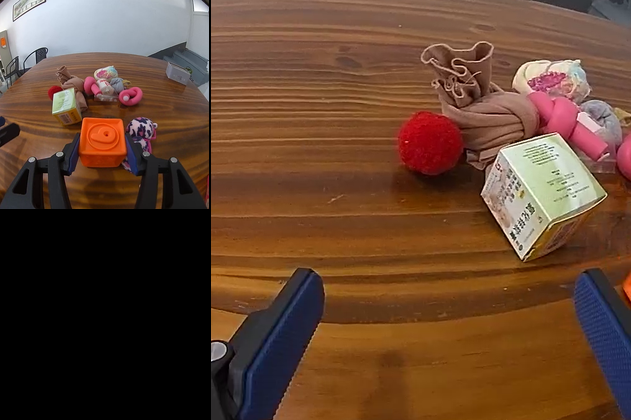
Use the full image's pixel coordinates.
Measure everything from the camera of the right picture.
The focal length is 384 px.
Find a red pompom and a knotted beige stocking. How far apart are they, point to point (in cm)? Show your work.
Red pompom: pixel (430, 144), depth ≈ 23.0 cm
Knotted beige stocking: pixel (485, 112), depth ≈ 24.6 cm
Difference across the image ≈ 4.1 cm
Depth difference = 24.6 - 23.0 = 1.6 cm
Straight-line distance = √(difference across the image² + depth difference²) = √(4.1² + 1.6²) = 4.4 cm
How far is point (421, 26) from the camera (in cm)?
45.4
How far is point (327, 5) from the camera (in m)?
0.46
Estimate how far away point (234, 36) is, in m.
0.35
